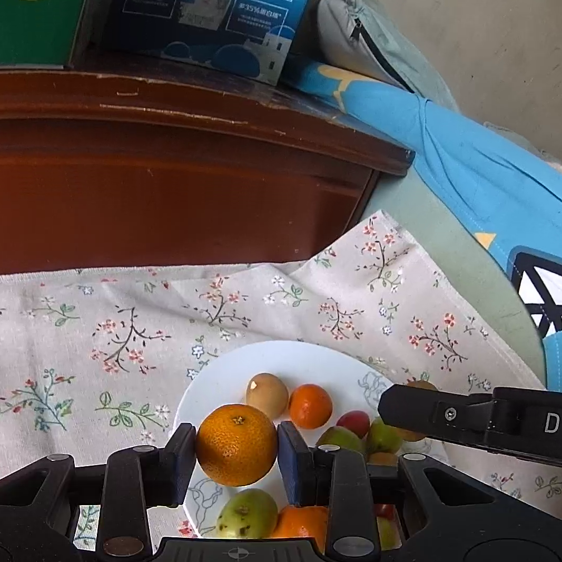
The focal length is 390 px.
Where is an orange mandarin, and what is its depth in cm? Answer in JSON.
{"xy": [236, 443], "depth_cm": 14.1}
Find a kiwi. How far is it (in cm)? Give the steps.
Location: (268, 393)
Opposite edges: (249, 381), (286, 407)
Span in the image = √((286 − 249)² + (407 − 381)²) = 45 px
Real span ≈ 2.9 cm
Distance = focal length × real span / span in the image = 390 × 2.9 / 45 = 25.1 cm
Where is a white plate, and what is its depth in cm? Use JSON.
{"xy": [292, 355], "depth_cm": 29.7}
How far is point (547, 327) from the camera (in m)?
0.231
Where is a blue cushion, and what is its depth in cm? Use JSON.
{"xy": [529, 200], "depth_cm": 23.6}
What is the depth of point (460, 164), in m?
0.286
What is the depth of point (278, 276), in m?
0.363
